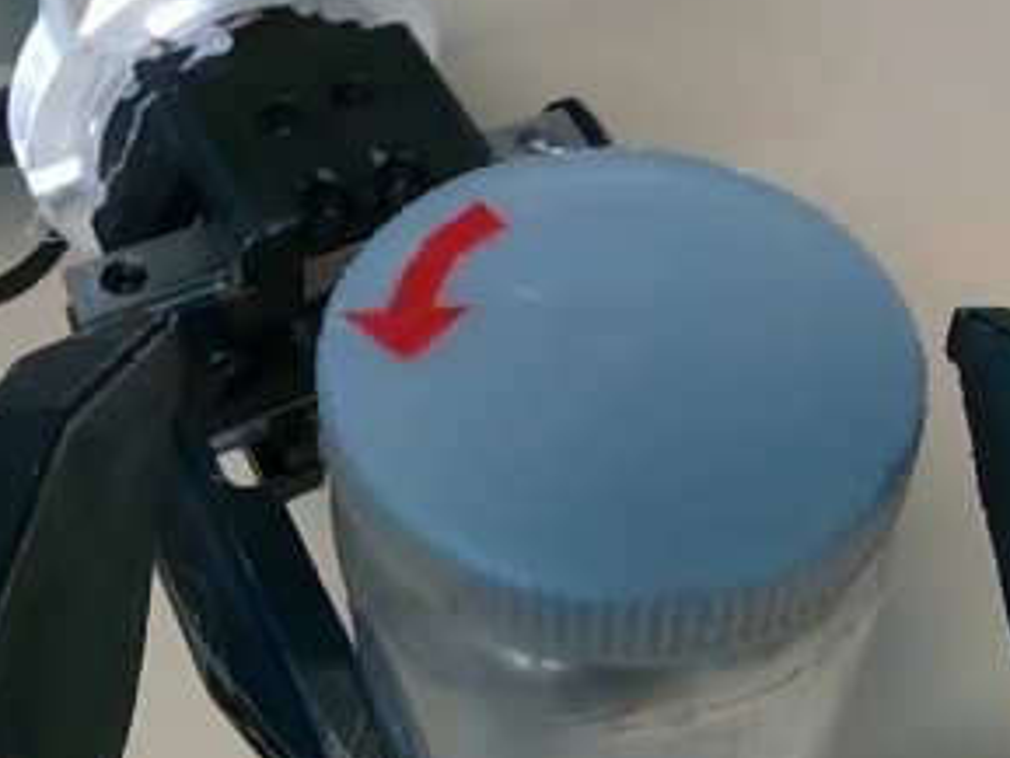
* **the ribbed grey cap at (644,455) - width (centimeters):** 5.1
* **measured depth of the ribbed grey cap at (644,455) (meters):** 0.114
